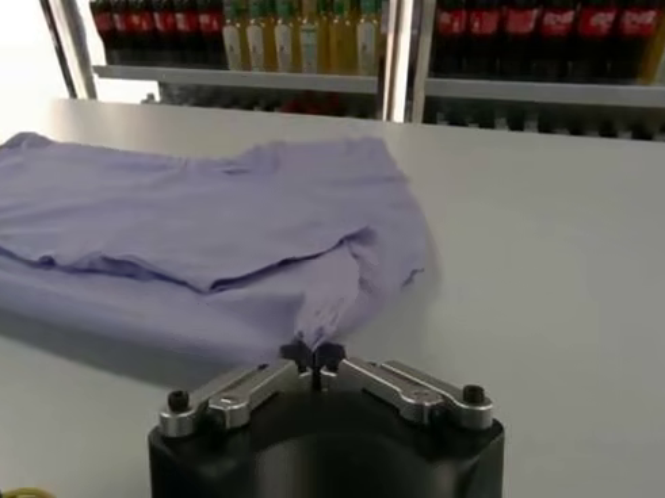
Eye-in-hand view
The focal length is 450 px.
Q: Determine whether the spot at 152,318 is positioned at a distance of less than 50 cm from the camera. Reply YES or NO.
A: YES.
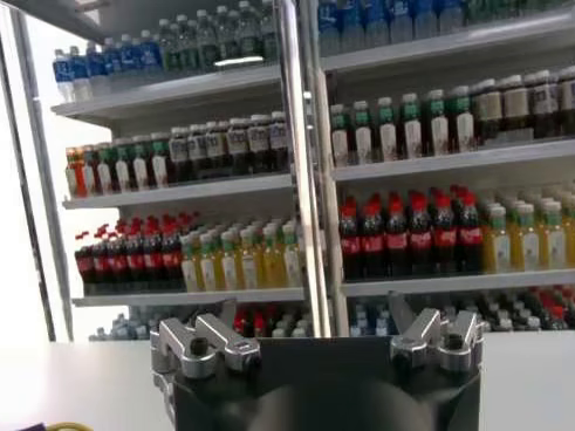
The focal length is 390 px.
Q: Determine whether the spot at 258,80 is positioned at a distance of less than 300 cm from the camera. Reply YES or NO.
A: YES.
